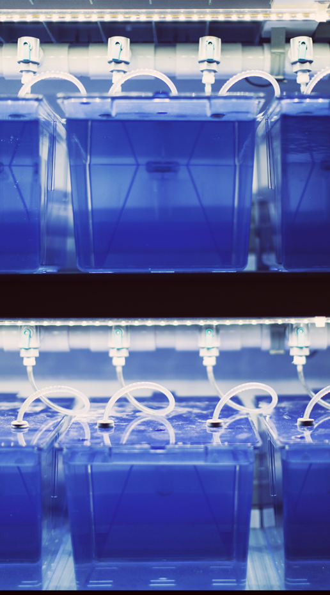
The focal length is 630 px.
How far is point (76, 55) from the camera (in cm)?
101.0
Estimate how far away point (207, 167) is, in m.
0.77
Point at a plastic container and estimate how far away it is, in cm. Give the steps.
Position in the image: (160, 180)
Edge pixels: (72, 180), (251, 182)
Size in pixels = √((251 - 72)² + (182 - 180)²) = 179 px
True size ≈ 22.0 cm
Depth = focal length × true size / size in pixels = 630 × 22.0 / 179 = 77.4 cm
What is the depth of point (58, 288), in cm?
75.4
